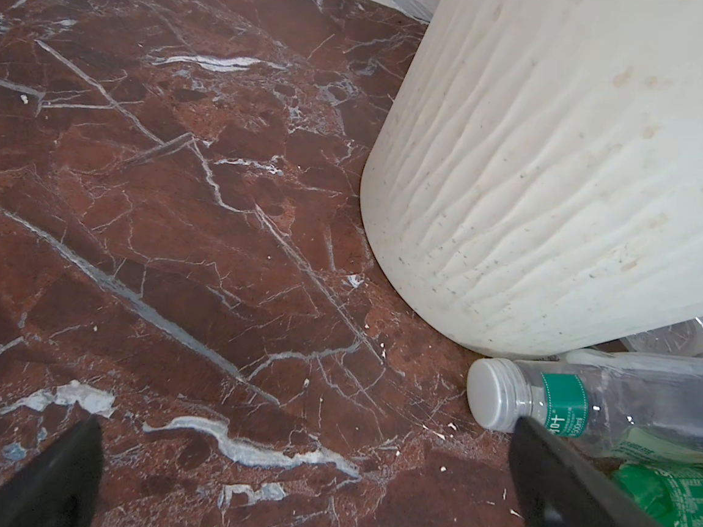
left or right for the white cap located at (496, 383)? Right.
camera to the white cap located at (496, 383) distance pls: About 25.0 centimeters.
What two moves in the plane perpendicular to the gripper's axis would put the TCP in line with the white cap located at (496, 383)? 11.9 centimeters right, then 11.2 centimeters down.
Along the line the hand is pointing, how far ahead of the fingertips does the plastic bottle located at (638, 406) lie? About 11.0 centimeters.
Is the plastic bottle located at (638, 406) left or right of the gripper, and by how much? 20.7 centimeters right.
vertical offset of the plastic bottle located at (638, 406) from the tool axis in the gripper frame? 12.5 centimeters down.
